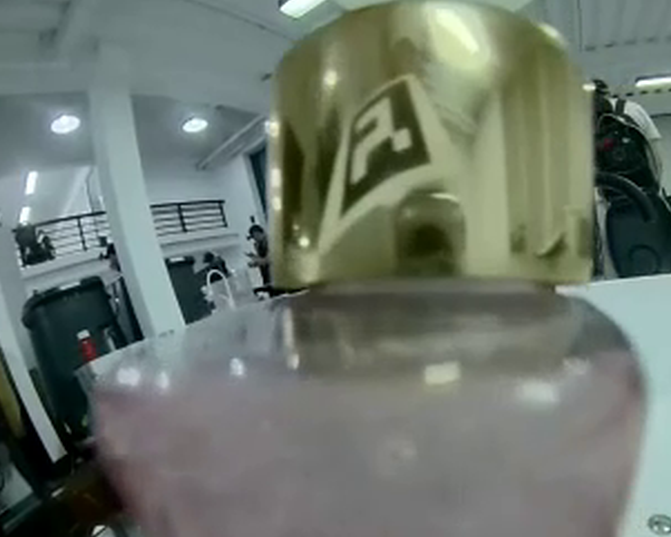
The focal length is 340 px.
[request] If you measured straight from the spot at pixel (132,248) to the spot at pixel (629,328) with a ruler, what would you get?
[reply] 8.6 feet
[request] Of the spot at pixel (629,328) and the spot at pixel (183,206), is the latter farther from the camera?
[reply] yes
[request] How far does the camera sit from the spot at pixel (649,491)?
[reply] 1.5 feet
